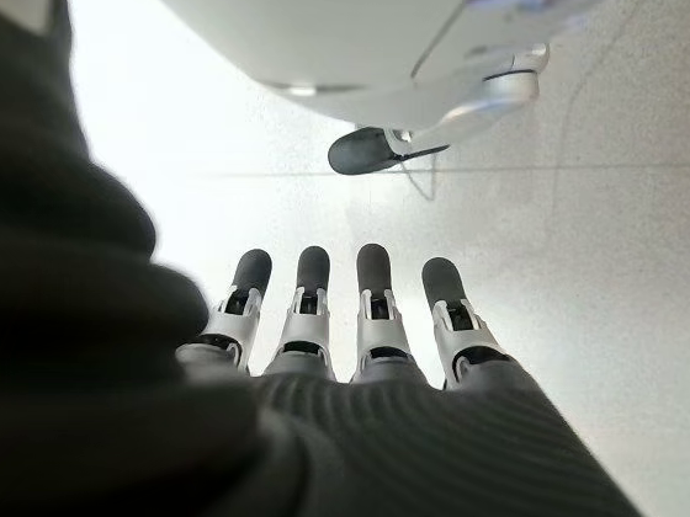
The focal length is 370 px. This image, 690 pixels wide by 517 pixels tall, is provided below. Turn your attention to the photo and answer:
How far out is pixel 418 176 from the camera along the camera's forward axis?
1.592ft

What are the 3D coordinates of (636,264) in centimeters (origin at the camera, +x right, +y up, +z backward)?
(37.4, -0.7, -50.7)

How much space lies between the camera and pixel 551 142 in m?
0.481

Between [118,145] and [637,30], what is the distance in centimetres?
70.2

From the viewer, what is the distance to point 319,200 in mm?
506

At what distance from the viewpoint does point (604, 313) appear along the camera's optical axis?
1.694 ft

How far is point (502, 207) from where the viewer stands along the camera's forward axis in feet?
1.606

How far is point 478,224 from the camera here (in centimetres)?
49.4

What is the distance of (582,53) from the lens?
470mm

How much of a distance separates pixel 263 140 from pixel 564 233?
0.415 m

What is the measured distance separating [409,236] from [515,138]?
17.4 centimetres

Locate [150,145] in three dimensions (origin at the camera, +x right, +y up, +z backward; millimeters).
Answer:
(-288, 168, -524)

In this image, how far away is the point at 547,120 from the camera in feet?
1.566

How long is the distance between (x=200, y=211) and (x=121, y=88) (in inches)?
8.20

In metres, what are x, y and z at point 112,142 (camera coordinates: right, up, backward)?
(-0.351, 0.177, -0.528)

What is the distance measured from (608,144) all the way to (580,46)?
123 millimetres

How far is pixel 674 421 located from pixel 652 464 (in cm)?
7.1

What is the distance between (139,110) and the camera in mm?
514
